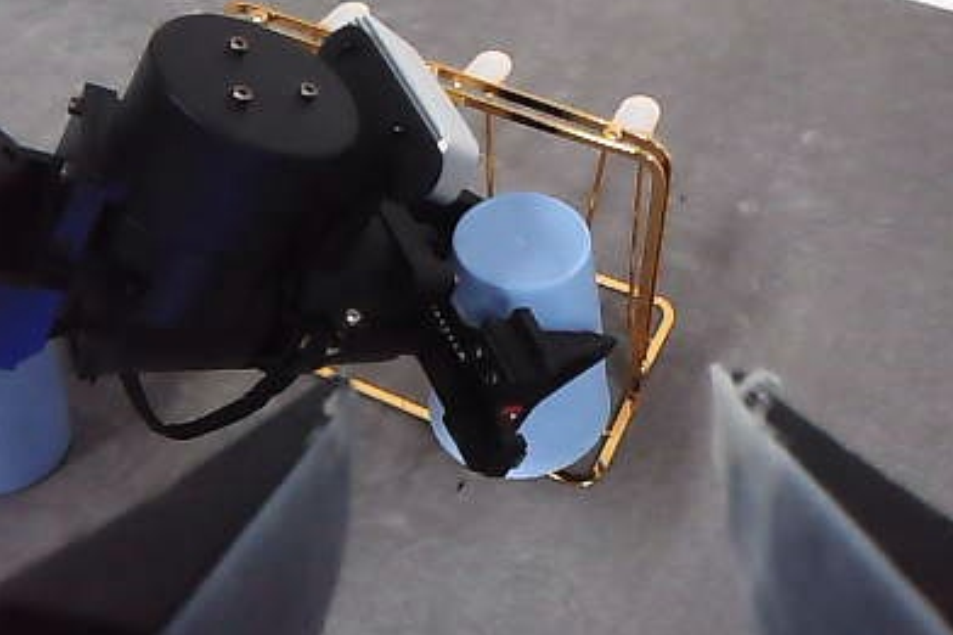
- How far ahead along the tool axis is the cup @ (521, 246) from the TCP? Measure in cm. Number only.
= 21.4
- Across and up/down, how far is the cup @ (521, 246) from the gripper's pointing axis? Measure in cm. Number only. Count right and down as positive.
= (-1.1, 7.1)
